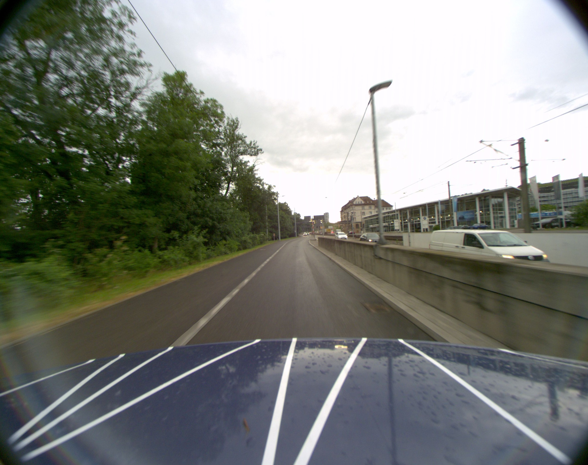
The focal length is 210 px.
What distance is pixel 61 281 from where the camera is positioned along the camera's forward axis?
17.6ft

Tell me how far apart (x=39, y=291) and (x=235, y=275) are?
499 cm

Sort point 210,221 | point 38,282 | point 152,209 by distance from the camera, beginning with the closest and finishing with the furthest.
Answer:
point 38,282, point 152,209, point 210,221

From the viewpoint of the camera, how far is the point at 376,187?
601 centimetres

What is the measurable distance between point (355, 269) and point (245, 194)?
3561 centimetres

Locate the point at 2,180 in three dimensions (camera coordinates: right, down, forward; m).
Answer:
(-11.13, -2.05, 7.86)

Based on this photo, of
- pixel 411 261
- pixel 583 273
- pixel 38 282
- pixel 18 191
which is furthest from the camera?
pixel 583 273

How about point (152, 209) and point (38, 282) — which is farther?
point (152, 209)

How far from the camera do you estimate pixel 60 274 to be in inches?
222

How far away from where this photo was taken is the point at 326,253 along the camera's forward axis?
14.6 metres

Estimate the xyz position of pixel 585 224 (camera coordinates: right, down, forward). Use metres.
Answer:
(42.71, -1.51, 30.39)

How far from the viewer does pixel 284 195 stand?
1812 inches

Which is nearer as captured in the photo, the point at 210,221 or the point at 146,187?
the point at 146,187

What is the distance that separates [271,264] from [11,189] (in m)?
10.2

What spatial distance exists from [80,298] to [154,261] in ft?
8.92

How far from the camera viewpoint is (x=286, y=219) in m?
65.8

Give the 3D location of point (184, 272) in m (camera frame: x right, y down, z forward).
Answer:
(-5.32, 1.79, 9.95)

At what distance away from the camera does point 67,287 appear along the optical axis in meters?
5.51

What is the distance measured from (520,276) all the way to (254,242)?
869 inches

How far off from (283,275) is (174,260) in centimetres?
641

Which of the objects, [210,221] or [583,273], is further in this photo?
[210,221]

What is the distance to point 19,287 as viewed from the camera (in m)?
4.55

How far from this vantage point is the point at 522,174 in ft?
47.7
